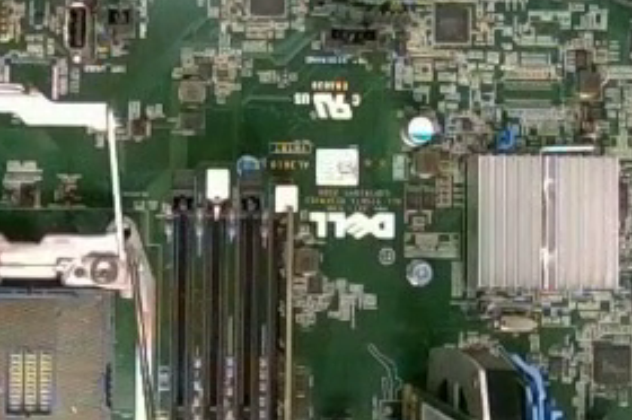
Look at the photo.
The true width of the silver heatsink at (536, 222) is 4.5 cm.
